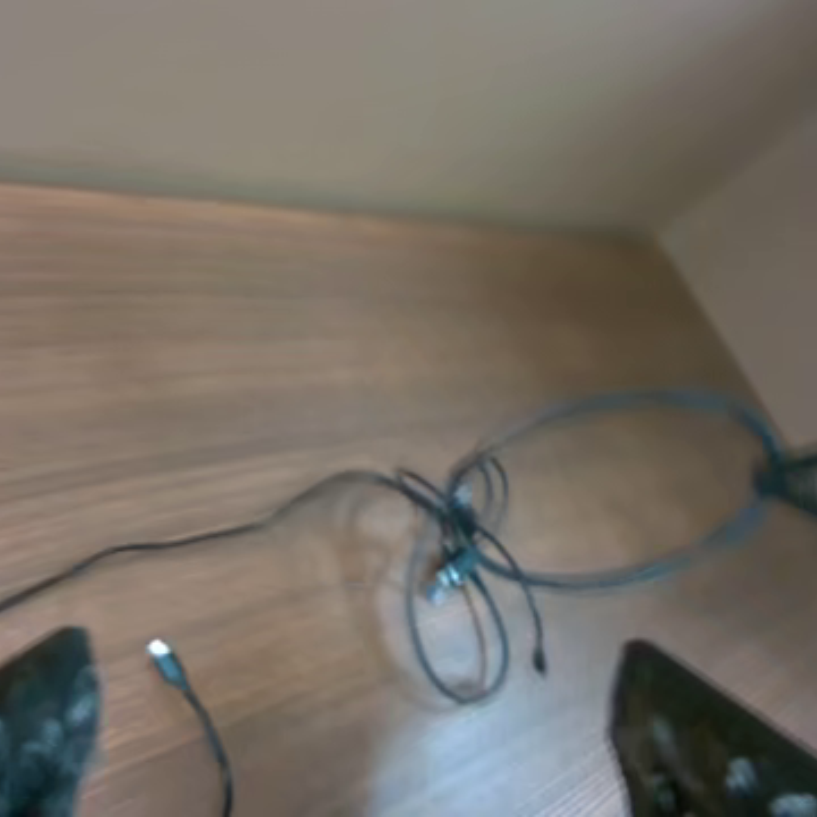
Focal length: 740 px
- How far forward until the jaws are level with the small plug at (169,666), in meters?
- Approximately 0.228 meters.
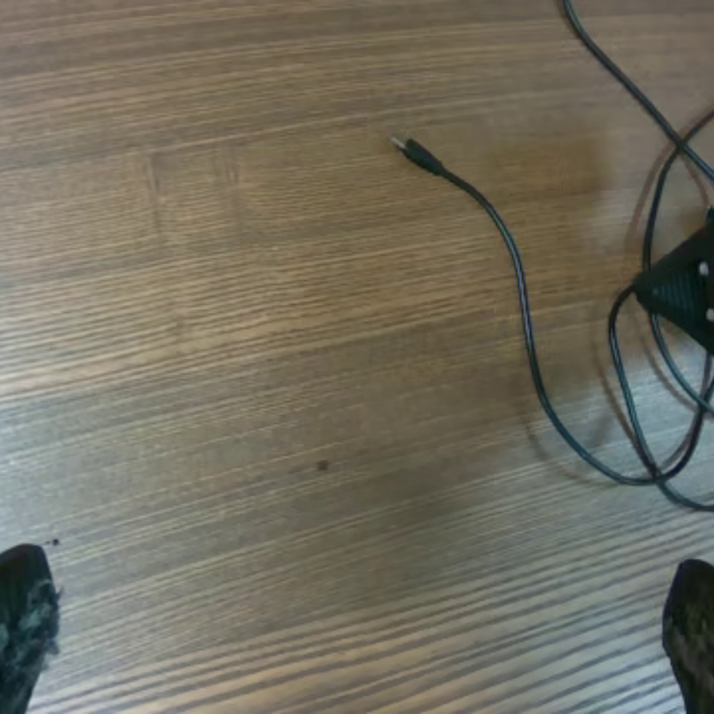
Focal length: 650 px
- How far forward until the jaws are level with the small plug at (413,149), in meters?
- Approximately 0.265 meters.
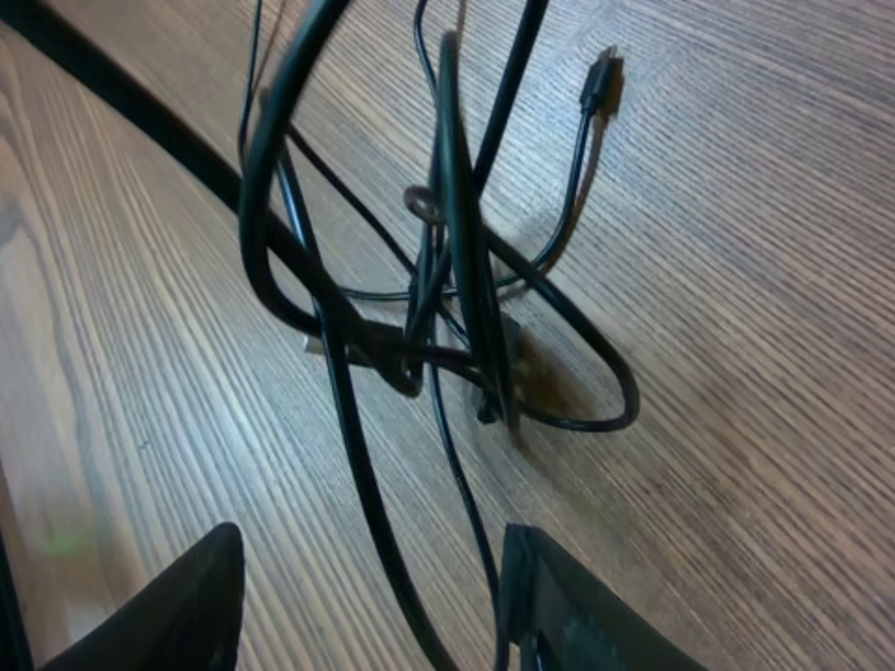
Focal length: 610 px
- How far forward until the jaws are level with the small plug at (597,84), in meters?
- Approximately 0.172 meters.
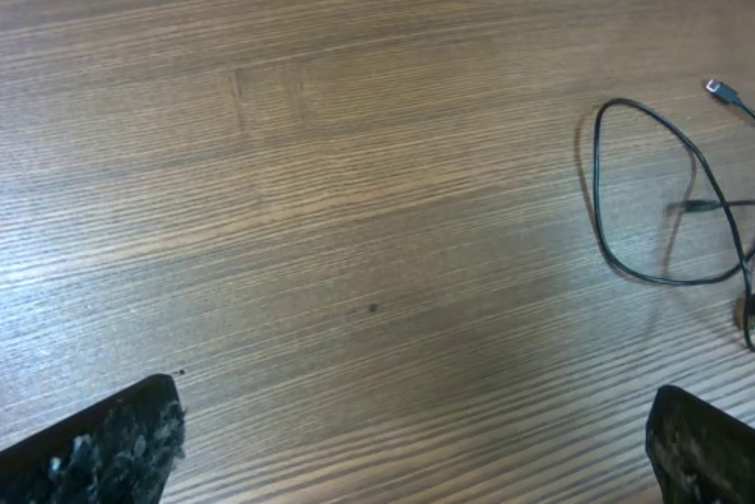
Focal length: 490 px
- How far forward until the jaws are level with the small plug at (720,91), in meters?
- Approximately 0.319 meters.
